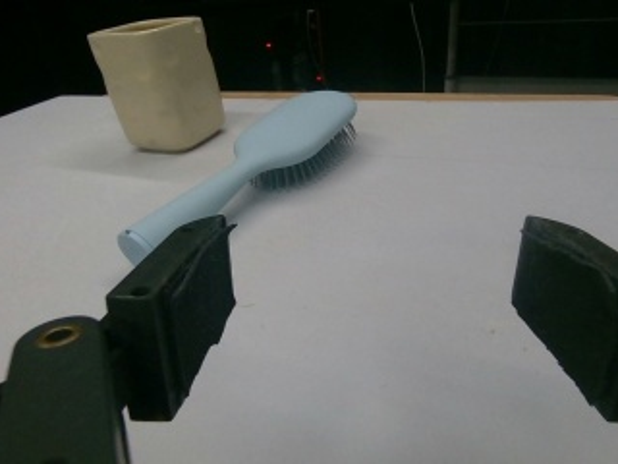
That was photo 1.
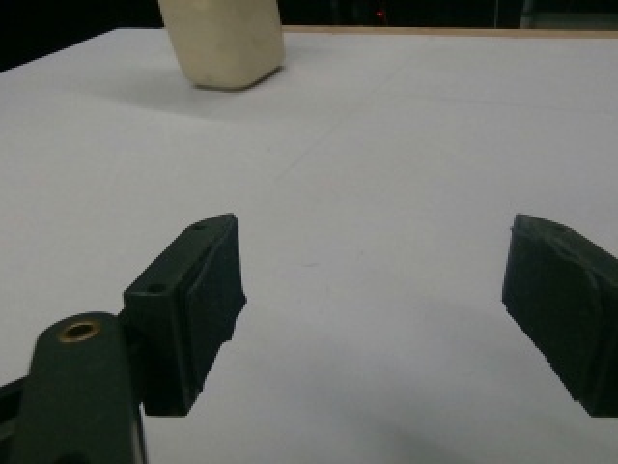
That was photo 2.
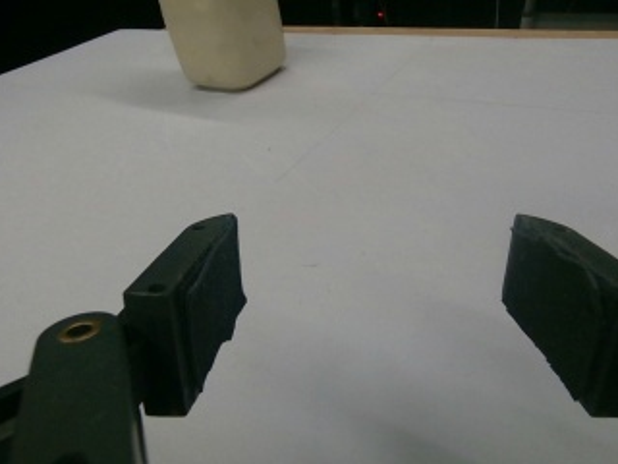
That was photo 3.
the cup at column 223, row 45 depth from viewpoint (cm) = 34.7
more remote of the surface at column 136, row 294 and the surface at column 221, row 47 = surface at column 221, row 47
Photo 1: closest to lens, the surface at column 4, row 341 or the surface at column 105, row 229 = surface at column 4, row 341
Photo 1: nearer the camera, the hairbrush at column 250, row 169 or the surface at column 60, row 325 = surface at column 60, row 325
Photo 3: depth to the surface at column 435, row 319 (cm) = 15.7
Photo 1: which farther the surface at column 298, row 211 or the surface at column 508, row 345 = surface at column 298, row 211
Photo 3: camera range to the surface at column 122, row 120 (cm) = 36.7
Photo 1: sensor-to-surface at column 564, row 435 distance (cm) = 13.5
